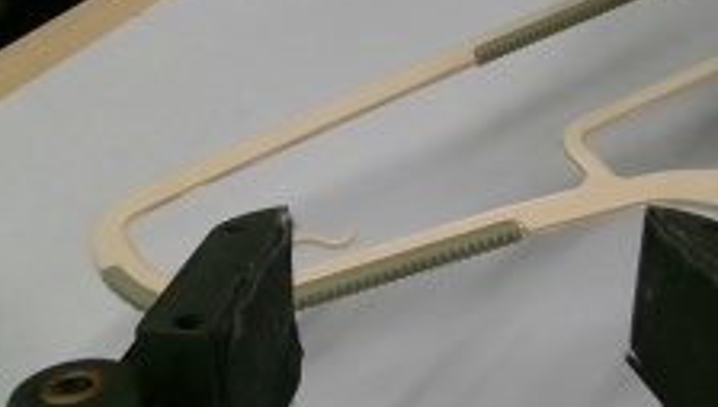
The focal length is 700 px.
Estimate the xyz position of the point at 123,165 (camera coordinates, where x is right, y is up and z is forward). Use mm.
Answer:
(-112, 18, 348)

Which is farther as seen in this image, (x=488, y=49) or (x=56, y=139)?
(x=56, y=139)

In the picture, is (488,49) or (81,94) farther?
(81,94)

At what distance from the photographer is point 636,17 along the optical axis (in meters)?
0.337

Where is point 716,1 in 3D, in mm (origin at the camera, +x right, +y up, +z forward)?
(174, 98, 332)

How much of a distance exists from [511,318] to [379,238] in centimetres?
6.5

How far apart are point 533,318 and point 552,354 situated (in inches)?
0.61

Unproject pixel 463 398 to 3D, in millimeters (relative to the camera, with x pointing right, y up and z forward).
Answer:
(34, -64, 220)

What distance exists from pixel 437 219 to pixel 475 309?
4.6cm

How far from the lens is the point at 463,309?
0.799 feet

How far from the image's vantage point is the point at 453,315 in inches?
9.55

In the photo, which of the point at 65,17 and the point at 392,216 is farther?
the point at 65,17

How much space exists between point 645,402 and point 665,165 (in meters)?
0.105

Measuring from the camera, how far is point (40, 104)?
1.322 ft

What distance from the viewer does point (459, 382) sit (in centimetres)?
22.4

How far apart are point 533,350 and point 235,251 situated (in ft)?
0.511

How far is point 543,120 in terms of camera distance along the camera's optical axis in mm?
301

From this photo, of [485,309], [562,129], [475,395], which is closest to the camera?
[475,395]

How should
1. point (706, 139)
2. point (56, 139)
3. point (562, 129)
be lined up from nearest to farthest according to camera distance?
point (706, 139), point (562, 129), point (56, 139)

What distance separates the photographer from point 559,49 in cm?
33.2

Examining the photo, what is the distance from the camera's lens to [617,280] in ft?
0.777

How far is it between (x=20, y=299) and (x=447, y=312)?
18.1 centimetres

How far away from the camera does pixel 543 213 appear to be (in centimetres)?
17.7
